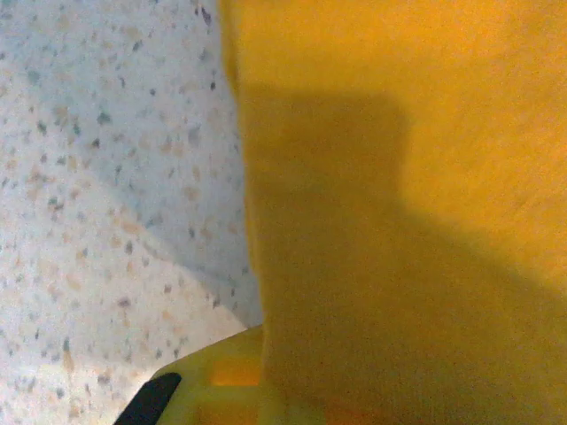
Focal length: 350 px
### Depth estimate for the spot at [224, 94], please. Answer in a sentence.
The spot at [224, 94] has a depth from the camera of 87 mm.

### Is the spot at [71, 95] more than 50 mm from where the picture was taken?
yes

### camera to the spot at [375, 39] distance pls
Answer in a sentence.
Measured from the camera, the spot at [375, 39] is 82 mm away.

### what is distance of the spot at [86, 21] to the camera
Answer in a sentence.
Seen from the camera, the spot at [86, 21] lies at a depth of 86 mm.

